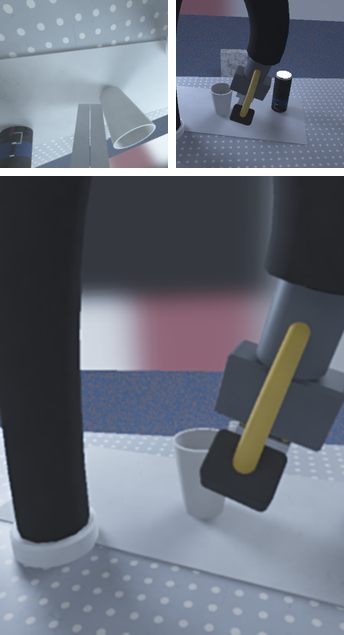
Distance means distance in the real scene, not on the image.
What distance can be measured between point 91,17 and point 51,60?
71 millimetres

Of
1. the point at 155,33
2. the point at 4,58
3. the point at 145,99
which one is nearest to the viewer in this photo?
the point at 4,58

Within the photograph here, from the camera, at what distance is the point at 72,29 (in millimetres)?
136

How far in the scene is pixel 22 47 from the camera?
0.447 feet

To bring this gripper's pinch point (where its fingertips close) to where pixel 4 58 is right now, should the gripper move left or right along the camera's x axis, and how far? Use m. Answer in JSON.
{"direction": "left", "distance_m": 0.096}

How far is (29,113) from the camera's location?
0.670ft

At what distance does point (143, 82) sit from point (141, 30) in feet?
0.36

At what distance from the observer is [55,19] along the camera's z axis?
0.412 feet

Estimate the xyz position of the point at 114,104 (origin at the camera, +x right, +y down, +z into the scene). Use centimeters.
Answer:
(4.9, 3.2, 18.3)

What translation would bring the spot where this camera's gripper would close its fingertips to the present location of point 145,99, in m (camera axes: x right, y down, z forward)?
(0.147, 0.010, 0.160)

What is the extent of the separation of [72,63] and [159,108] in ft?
1.04

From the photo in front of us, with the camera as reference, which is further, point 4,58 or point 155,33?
point 155,33

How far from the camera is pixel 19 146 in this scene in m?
0.19

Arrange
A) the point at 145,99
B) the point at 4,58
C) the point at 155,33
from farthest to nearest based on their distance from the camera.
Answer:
the point at 145,99
the point at 155,33
the point at 4,58

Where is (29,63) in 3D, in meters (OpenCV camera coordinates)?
(-0.066, -0.025, 0.148)

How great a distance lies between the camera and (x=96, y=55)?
0.16m

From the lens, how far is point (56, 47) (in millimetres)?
146

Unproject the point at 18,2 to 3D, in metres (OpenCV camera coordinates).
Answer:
(-0.059, -0.074, 0.111)

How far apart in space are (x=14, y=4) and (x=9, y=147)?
0.612 ft

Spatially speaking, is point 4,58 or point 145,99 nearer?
point 4,58

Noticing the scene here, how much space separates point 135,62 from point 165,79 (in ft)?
0.36

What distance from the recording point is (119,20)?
0.14 m

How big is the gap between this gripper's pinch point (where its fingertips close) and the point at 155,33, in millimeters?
152

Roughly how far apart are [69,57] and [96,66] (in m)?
0.04

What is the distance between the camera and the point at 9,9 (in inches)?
4.41
